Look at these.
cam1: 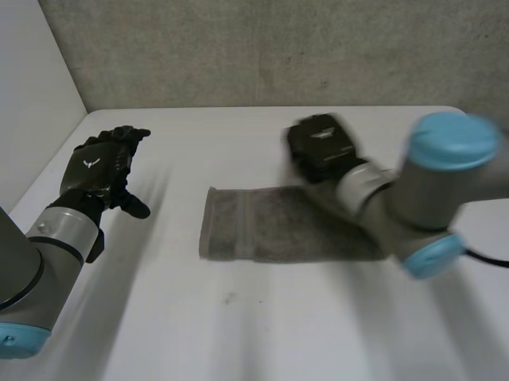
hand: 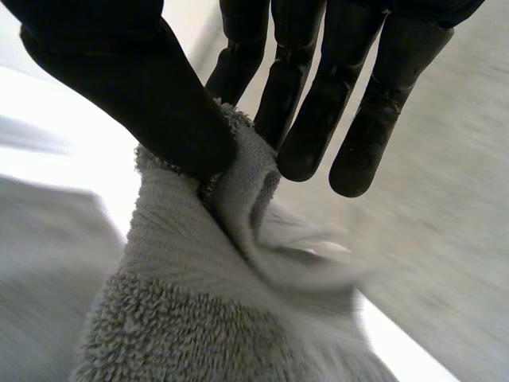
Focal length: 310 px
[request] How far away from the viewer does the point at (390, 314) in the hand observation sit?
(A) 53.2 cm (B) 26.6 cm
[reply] A
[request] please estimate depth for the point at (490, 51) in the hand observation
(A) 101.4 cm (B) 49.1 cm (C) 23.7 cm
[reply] B
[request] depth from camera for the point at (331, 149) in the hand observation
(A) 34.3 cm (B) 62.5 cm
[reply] B
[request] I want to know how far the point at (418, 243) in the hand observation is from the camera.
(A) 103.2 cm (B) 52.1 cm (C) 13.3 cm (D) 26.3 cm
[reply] B
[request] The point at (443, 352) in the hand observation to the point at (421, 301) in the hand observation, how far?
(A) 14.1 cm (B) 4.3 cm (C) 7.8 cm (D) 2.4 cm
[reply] C
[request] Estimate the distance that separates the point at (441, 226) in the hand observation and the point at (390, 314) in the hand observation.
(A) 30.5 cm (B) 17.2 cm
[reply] B
